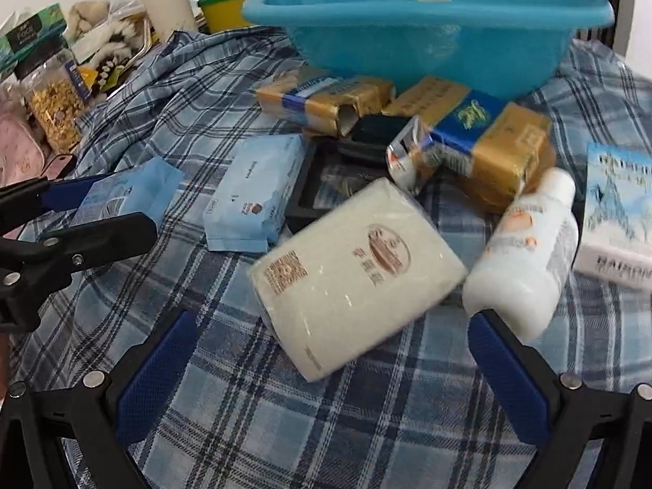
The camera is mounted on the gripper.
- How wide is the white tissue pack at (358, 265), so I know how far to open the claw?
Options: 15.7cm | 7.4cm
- 7.4cm
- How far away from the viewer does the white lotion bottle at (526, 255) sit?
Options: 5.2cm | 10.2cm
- 10.2cm
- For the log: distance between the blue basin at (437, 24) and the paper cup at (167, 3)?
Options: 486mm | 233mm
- 486mm
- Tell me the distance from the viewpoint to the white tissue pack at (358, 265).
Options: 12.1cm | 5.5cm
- 12.1cm
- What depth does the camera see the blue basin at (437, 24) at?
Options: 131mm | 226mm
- 131mm
